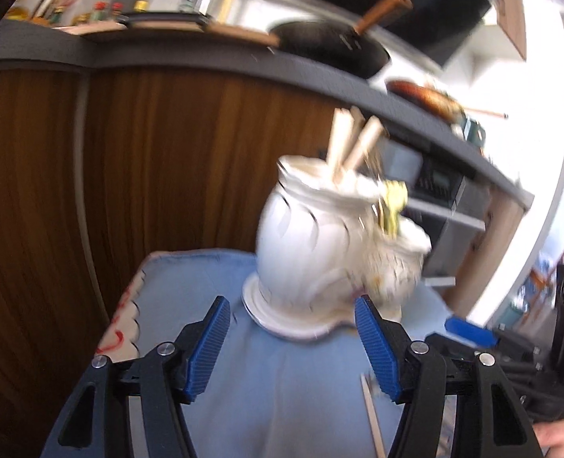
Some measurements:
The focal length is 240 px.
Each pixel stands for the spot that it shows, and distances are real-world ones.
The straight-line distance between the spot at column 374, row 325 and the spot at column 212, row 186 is 15 in.
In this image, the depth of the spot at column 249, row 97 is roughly 14 in.
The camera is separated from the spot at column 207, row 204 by 16 in.
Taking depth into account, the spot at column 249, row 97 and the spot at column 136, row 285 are 12 in apart.
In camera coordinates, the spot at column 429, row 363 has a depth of 2 in.
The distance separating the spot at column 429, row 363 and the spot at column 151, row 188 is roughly 17 in.
